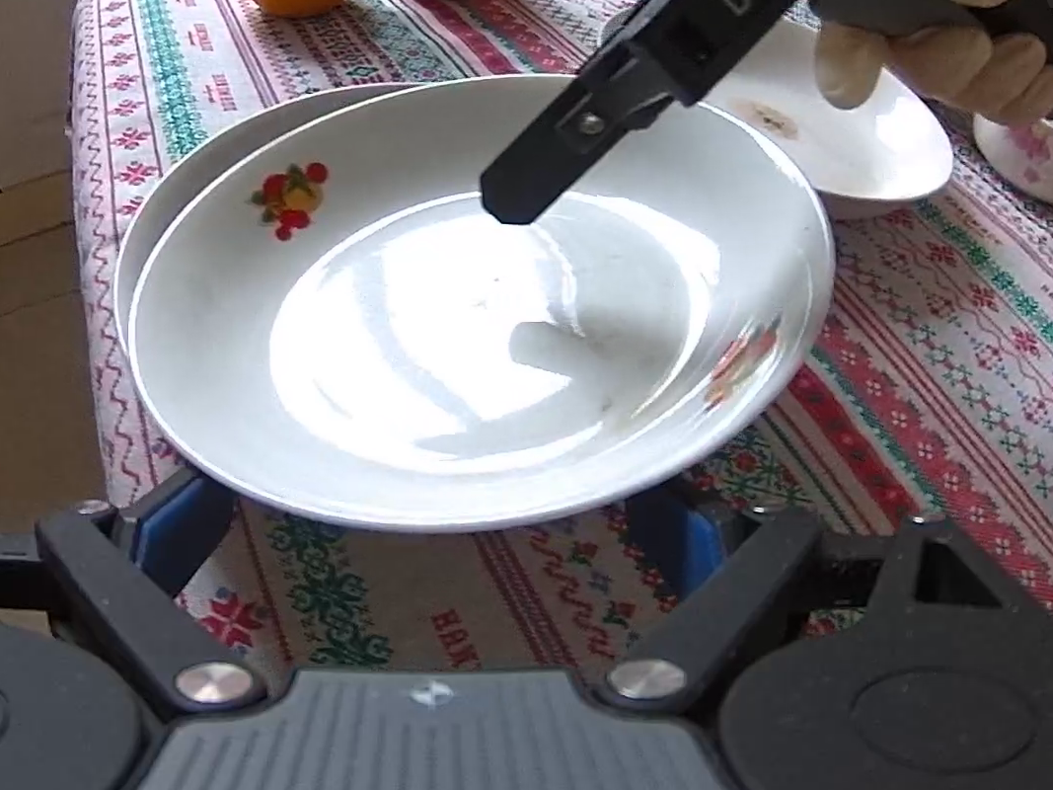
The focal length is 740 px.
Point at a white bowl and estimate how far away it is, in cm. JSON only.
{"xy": [1039, 161], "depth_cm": 28.6}
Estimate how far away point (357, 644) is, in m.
0.158
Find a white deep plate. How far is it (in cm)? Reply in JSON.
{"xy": [409, 361], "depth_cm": 18.0}
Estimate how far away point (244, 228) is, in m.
0.201
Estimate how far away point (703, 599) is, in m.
0.073
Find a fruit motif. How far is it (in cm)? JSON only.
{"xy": [288, 197], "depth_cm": 21.0}
